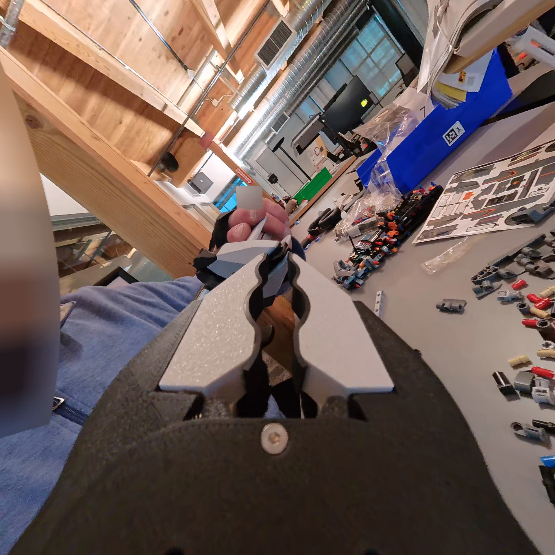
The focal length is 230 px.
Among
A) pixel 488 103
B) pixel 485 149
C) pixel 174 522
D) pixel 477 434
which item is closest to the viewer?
pixel 174 522

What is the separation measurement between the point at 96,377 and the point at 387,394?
33.0cm

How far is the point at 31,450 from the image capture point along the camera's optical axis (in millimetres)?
201

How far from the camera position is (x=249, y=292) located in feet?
0.321

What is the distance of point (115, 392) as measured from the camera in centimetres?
6.1

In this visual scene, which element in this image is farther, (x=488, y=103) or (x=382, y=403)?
(x=488, y=103)

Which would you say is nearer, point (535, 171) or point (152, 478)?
point (152, 478)

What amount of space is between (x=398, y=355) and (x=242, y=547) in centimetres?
5.9

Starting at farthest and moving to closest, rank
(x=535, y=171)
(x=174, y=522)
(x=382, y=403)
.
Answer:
(x=535, y=171) → (x=382, y=403) → (x=174, y=522)

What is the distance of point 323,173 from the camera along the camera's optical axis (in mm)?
1948

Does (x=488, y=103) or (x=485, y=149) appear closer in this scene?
(x=485, y=149)

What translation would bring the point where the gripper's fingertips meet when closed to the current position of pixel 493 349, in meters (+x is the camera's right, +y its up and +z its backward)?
(0.180, -0.075, -0.042)

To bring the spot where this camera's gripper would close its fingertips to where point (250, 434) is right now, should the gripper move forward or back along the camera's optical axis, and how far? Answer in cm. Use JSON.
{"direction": "back", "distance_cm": 10.2}

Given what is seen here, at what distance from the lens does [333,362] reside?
0.070m

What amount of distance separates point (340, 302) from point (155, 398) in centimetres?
6.9

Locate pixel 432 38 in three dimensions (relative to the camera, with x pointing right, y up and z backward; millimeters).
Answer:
(246, 378, -369)

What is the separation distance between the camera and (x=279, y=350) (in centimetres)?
89.6

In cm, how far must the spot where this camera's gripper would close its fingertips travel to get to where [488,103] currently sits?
66.4

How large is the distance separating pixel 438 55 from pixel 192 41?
458.7cm

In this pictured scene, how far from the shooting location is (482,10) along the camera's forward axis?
9.52 inches

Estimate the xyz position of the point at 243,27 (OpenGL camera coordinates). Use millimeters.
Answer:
(-580, 4242, -3944)

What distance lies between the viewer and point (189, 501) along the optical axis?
0.041 meters

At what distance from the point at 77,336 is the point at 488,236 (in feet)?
1.751

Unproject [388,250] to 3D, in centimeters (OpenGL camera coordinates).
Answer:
(20.2, 4.9, -42.2)

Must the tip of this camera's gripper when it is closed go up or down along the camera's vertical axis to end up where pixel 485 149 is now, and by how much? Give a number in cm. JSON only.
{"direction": "up", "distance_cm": 21.8}

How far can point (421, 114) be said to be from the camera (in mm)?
508

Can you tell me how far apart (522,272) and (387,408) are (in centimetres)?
26.2
